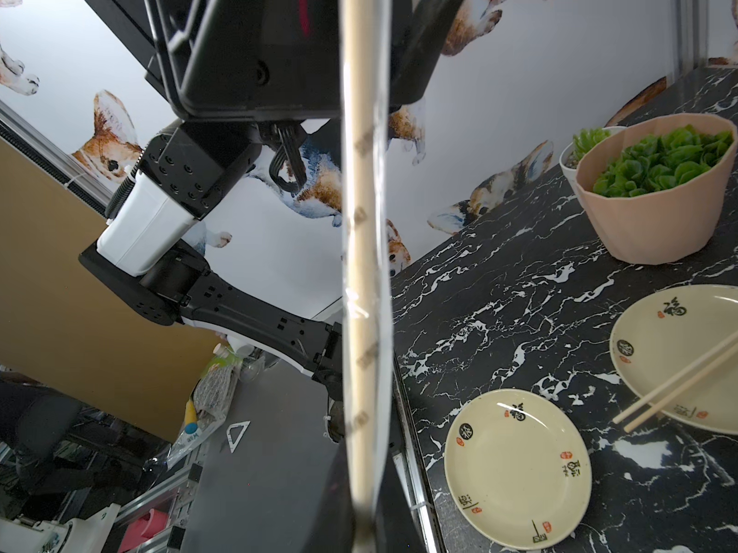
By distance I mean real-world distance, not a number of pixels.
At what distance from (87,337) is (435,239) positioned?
1014 mm

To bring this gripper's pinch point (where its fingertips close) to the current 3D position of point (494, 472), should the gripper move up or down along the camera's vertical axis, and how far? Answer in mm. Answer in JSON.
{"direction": "down", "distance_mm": 155}

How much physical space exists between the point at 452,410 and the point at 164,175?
411 millimetres

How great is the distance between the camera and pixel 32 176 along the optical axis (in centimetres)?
65.3

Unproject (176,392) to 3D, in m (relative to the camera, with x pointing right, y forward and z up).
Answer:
(-0.658, 1.051, -0.371)

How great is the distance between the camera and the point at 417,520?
64 mm

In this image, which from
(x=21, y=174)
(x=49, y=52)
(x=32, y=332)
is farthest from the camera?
(x=32, y=332)

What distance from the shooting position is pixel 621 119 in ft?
2.10

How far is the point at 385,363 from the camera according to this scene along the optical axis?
69 mm

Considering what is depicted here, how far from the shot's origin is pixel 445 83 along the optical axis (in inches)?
22.16

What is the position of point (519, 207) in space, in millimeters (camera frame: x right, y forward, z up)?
(294, 608, 125)

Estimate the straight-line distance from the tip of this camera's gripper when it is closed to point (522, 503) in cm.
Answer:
31.9

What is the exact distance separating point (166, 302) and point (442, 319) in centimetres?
41.6

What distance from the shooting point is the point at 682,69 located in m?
0.59

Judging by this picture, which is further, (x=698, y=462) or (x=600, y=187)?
(x=600, y=187)

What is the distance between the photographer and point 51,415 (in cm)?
180.8

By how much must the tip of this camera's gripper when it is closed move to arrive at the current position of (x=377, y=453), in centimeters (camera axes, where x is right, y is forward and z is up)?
(0.2, -2.5, 1.5)

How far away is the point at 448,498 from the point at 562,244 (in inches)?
15.13

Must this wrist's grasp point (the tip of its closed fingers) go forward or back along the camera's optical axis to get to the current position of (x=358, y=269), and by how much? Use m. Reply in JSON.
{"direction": "back", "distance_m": 0.030}

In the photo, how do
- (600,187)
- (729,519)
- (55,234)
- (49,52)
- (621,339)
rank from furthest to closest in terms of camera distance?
(55,234), (49,52), (600,187), (621,339), (729,519)

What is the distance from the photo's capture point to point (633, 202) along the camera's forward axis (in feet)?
1.08

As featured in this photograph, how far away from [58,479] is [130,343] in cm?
198.0

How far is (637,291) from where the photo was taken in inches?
15.09

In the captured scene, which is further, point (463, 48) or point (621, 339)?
point (463, 48)

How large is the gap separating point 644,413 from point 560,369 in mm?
95

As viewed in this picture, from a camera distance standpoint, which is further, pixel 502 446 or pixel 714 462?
pixel 502 446

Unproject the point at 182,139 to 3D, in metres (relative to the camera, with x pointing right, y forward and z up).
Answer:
(-0.122, 0.203, 0.084)
